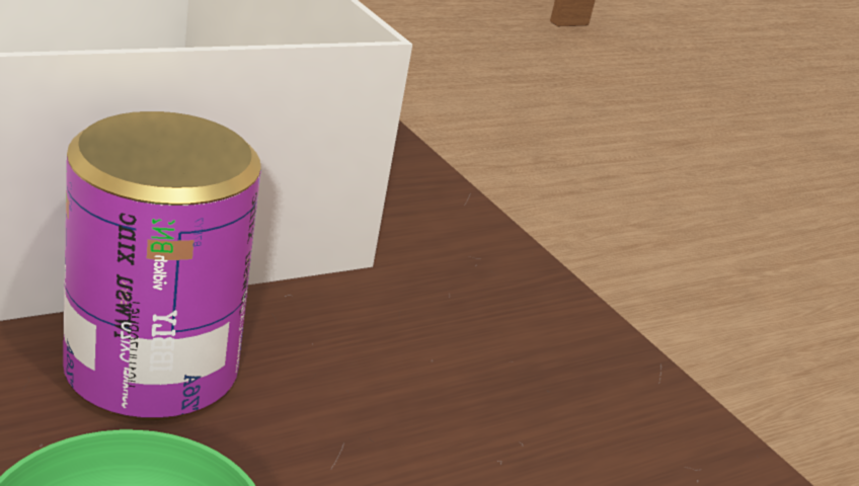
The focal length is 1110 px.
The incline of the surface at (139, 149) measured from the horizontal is 0°.
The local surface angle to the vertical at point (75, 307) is 0°.
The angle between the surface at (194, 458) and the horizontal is 87°.
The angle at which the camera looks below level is 30°.
